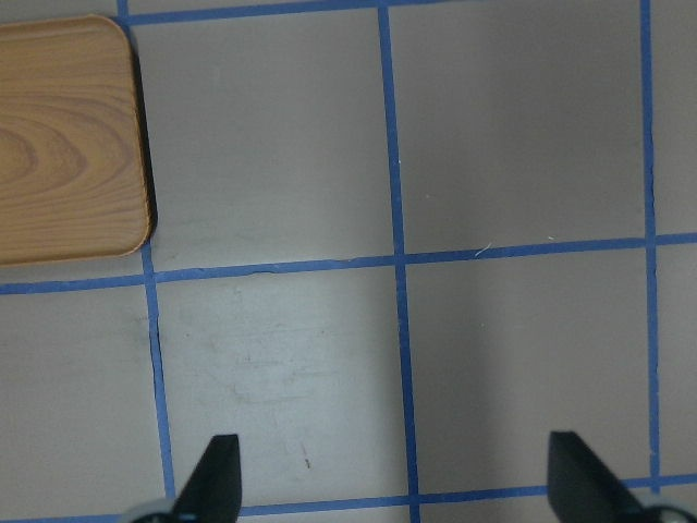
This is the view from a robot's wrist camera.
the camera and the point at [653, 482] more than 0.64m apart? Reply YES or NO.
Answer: NO
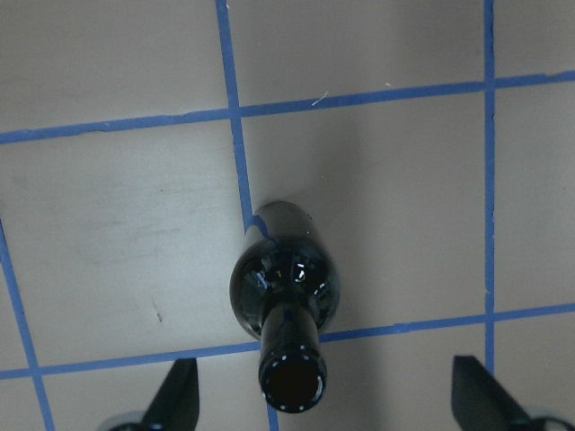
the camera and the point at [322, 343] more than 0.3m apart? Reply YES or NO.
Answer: YES
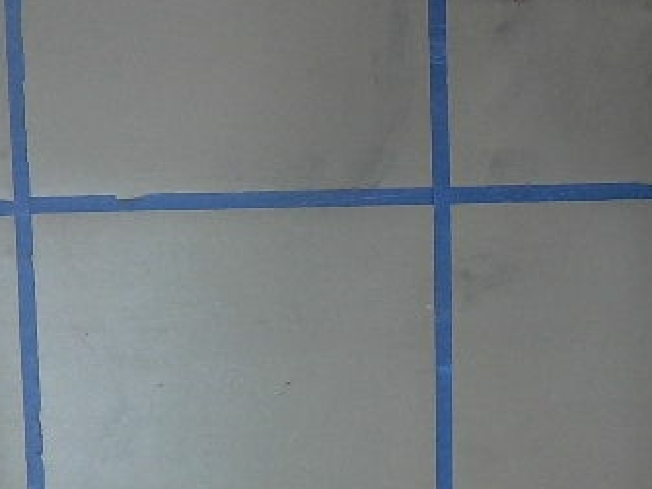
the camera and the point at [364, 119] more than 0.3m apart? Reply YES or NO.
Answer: YES
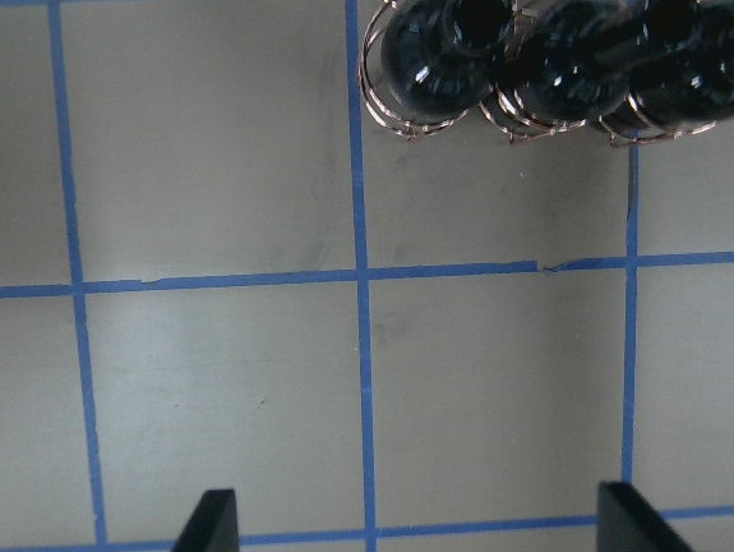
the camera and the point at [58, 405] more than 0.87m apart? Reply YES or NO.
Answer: NO
